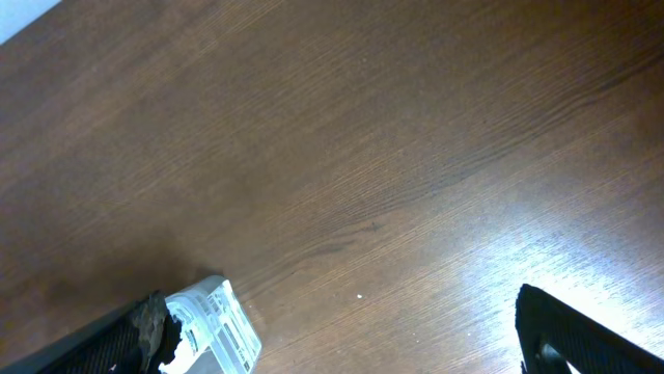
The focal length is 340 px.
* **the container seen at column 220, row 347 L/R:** Left.
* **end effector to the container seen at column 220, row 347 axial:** 153 mm.
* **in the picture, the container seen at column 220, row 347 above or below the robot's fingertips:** Below.
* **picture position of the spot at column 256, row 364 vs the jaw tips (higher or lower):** Lower.
